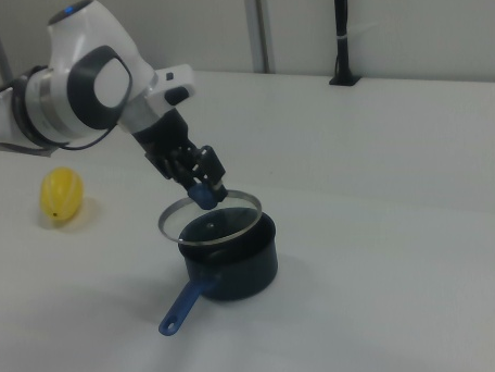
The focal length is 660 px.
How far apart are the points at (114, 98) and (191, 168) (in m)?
0.205
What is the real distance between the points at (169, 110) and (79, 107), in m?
0.180
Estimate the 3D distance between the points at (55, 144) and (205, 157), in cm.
21.1
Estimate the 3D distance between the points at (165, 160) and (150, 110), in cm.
10.9
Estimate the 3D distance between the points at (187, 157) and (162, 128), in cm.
6.0
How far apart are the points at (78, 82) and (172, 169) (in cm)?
25.9
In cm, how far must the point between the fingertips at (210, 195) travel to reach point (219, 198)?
3.8
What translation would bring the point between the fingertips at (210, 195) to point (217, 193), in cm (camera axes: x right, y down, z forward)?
1.4, -0.2, -3.9
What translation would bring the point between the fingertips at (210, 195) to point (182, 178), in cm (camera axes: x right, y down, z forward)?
-4.3, -2.6, -0.3
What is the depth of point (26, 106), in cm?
82.0
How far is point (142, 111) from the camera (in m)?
0.903
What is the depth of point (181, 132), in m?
0.956
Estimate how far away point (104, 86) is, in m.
0.808
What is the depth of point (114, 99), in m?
0.819
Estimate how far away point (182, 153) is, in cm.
96.7
